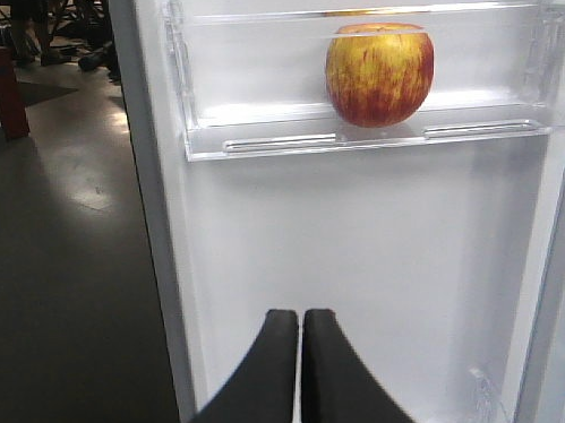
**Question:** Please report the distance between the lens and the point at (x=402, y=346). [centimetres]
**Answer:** 55.9 cm

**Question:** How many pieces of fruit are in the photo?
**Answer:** Just one

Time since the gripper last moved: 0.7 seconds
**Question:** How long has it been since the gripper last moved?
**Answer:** It has been 0.7 seconds since the gripper last moved.

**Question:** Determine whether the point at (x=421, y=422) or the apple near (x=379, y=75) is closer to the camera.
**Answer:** the apple near (x=379, y=75)

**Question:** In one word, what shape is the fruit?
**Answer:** Round

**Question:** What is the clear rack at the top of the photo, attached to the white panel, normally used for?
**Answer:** It is normally used for holding items so they are stored within easy reach.

